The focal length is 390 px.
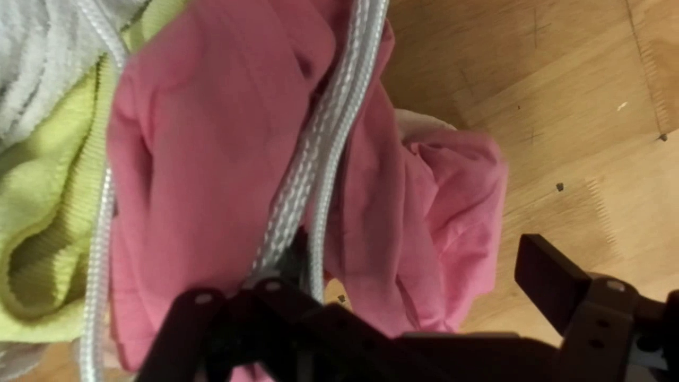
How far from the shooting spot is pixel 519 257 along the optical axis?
159mm

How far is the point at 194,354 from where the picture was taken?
0.087 m

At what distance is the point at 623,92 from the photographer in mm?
227

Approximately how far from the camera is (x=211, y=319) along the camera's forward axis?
0.099 metres

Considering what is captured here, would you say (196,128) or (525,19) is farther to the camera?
(525,19)

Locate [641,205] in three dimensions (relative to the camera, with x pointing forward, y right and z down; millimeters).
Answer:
(258, 199, 8)

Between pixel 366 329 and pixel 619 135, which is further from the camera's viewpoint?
pixel 619 135

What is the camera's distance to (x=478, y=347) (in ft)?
0.301

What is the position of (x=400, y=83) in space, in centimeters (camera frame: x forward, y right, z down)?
(21.7, 3.3, -6.2)

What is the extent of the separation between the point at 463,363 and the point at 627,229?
0.246 m

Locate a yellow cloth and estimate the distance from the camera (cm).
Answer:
(59, 181), 13.7 cm

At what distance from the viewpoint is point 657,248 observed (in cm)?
27.3

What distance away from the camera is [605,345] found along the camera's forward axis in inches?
3.29

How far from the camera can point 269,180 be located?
120mm

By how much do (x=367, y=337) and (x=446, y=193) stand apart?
141mm

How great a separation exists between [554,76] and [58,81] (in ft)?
0.781

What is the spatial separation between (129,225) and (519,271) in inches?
5.71

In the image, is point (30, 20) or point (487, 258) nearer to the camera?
point (30, 20)
